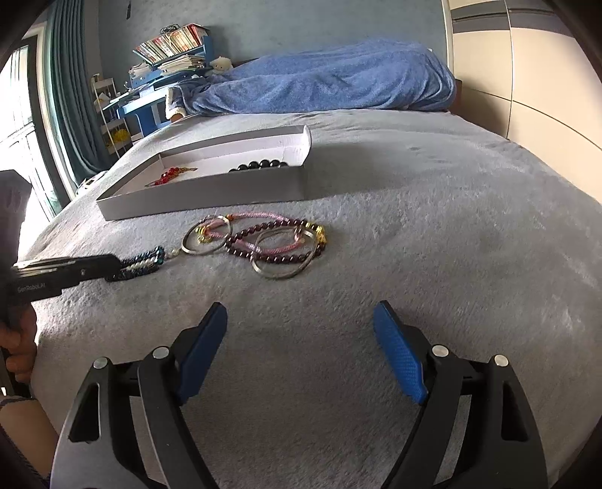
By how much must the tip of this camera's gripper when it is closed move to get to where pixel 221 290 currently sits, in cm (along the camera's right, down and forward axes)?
(-5.1, -0.8, 1.5)

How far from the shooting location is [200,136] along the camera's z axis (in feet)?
1.95

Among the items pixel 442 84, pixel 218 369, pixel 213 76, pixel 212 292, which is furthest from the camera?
pixel 213 76

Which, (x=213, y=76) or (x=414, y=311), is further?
(x=213, y=76)

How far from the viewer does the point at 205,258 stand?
0.17 meters

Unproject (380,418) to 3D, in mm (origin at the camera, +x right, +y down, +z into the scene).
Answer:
(35, 74, 74)

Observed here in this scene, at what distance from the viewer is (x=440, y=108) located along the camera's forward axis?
0.75 meters

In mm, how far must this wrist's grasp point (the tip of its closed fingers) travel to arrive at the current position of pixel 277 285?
23

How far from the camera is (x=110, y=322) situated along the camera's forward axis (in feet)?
0.40

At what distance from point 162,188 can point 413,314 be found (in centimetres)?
25.4

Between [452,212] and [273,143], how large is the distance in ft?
0.96

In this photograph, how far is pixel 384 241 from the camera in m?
0.17

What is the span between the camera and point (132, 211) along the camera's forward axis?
236mm

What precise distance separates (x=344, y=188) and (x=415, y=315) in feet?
0.52

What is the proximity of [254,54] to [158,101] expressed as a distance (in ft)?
2.67

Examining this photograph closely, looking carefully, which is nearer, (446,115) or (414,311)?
(414,311)

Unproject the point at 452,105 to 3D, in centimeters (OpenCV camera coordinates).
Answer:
(73.6, -67.4, 76.1)

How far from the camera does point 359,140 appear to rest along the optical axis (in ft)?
1.27

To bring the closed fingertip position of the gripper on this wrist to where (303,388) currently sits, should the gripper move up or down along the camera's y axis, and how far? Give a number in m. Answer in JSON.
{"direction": "down", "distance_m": 0.028}

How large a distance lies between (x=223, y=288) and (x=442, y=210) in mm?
202

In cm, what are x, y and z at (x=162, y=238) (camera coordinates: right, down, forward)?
(-13.2, -0.8, 19.9)

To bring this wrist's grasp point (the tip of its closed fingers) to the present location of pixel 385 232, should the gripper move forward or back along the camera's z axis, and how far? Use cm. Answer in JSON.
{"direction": "forward", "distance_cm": 4.4}

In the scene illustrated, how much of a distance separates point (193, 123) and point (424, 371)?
1090mm

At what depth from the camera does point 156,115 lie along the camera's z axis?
1589 mm

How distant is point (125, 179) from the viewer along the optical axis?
0.29 meters

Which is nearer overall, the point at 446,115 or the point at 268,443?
the point at 268,443

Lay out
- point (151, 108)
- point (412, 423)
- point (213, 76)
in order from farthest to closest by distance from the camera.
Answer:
point (151, 108)
point (213, 76)
point (412, 423)
